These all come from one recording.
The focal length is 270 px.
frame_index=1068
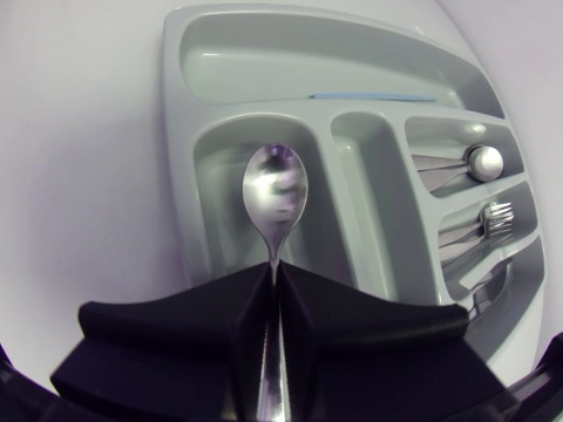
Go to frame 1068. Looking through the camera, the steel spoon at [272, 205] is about 0.111 meters away.
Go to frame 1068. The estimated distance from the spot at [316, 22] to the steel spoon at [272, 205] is 0.136 meters.
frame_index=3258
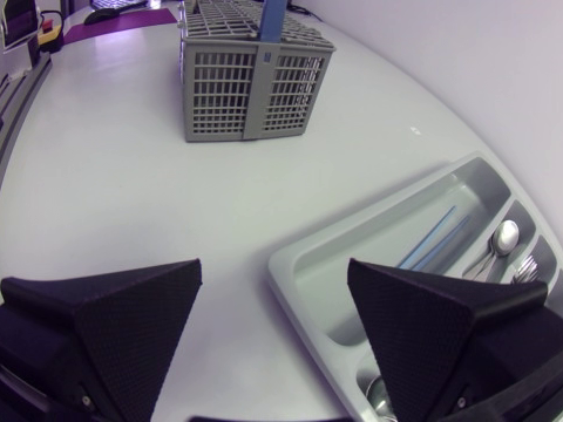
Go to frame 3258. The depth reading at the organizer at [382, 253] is 0.235 meters.
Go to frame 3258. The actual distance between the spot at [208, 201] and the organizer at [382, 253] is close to 0.168 meters.
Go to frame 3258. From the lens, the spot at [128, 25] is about 0.510 meters away.
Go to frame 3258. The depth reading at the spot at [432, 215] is 0.283 meters.
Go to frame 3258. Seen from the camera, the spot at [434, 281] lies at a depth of 0.062 meters.
